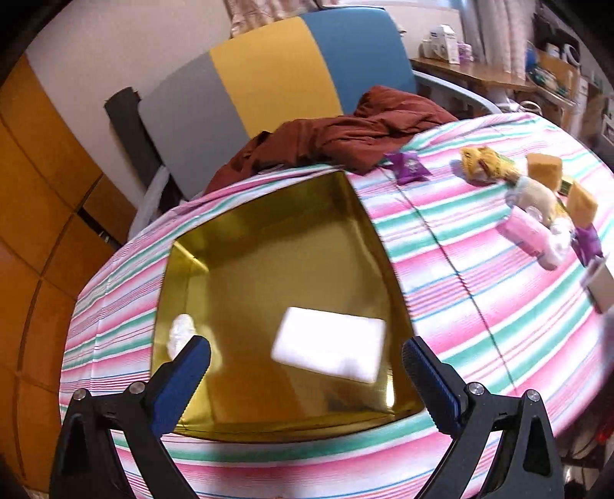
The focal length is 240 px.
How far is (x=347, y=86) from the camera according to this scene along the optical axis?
0.693m

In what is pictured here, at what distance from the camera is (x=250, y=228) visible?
337mm

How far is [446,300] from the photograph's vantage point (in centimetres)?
20.6

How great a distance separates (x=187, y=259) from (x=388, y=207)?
1.021 ft

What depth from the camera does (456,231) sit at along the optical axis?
245 mm

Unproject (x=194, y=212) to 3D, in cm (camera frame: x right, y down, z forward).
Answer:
(-23.3, -11.8, 44.6)

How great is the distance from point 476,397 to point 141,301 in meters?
0.483

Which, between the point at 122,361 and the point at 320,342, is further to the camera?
the point at 122,361

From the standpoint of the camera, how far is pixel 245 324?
26.9cm

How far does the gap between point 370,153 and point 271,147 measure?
193 millimetres

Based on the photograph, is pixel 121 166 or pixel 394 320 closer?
pixel 394 320

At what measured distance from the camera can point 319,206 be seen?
0.319 meters

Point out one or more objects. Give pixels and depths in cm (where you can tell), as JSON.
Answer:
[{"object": "gold box", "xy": [265, 422], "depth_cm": 19.9}, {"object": "rust-red cloth", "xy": [345, 140], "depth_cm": 33.7}, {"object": "striped tablecloth", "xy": [479, 307], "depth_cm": 18.9}, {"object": "pale plush toy", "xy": [537, 194]}, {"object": "yellow wrapped snack", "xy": [476, 163], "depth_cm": 25.7}, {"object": "pink bottle", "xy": [531, 240]}]

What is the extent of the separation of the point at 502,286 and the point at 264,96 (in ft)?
2.956

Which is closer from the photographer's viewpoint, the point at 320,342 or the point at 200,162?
the point at 320,342

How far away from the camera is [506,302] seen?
18.0cm

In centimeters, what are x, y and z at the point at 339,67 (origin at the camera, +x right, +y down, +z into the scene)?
(12.9, -75.5, 63.6)

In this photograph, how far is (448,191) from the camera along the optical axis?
28.3 centimetres
